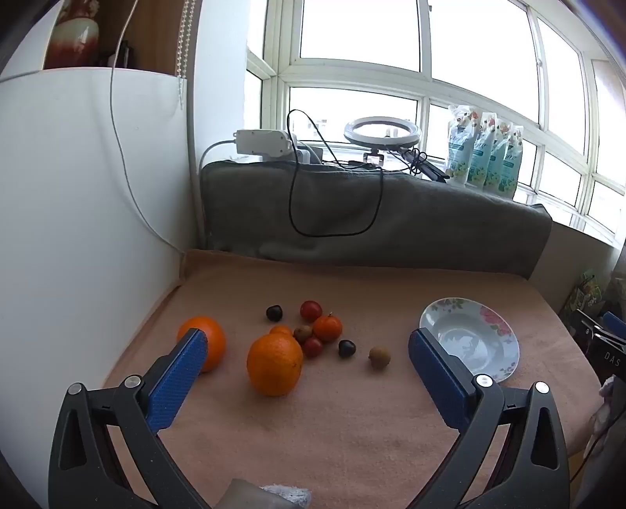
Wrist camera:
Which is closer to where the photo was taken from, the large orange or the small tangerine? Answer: The large orange.
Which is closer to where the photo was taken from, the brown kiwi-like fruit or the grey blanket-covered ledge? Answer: The brown kiwi-like fruit.
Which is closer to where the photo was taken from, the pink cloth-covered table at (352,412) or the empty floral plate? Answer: The pink cloth-covered table.
